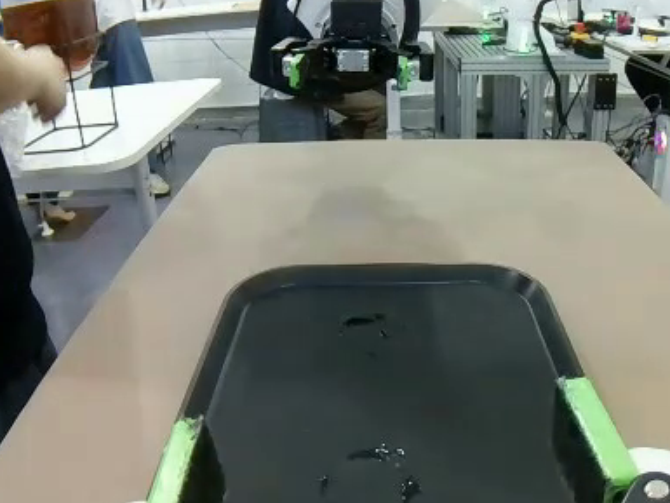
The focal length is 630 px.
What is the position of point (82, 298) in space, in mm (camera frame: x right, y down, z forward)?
(-996, 185, 2337)

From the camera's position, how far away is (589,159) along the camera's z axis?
819 mm

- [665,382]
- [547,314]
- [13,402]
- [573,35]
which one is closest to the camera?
[665,382]

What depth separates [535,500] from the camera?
328 mm

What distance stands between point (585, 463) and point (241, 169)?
0.756 metres

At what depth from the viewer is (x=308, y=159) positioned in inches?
33.78

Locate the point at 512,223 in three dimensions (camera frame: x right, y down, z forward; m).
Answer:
(0.187, -0.029, 0.642)

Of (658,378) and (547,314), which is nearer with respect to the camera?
(658,378)

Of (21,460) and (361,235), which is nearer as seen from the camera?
(21,460)

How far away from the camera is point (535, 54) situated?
2.292 metres

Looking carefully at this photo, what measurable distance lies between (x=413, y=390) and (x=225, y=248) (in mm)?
279

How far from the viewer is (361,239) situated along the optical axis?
2.054ft

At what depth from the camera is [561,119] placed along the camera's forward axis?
2453 mm

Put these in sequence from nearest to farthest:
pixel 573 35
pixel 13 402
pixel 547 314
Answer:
pixel 547 314
pixel 13 402
pixel 573 35

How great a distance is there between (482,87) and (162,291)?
2421 millimetres

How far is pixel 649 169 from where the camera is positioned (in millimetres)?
2564

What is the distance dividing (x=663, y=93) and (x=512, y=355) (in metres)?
2.687

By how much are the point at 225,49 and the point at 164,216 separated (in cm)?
334.3

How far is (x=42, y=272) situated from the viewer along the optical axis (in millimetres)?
2538

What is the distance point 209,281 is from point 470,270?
0.235 meters

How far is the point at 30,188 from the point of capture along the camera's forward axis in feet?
2.962

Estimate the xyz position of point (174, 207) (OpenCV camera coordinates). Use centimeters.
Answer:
(-19.0, -5.1, 72.7)

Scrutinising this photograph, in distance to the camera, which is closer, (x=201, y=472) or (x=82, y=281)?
(x=201, y=472)
